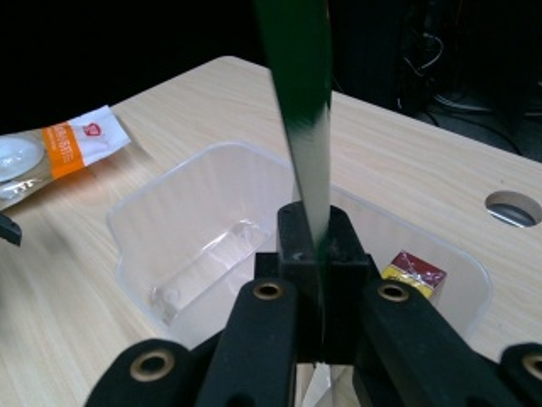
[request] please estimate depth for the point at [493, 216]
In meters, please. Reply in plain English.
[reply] In camera coordinates, the point at [493, 216] has a depth of 0.349 meters.
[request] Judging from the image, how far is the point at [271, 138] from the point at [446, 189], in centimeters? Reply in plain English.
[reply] The direct distance between the point at [271, 138] and the point at [446, 189] works out to 21.7 centimeters.
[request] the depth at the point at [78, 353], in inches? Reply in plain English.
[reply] Measured from the camera, the point at [78, 353] is 11.5 inches away.
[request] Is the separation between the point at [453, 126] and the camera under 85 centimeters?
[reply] no
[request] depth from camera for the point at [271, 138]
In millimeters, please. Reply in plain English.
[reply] In camera coordinates, the point at [271, 138] has a depth of 479 millimeters.
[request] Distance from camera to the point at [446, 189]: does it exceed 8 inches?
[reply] yes
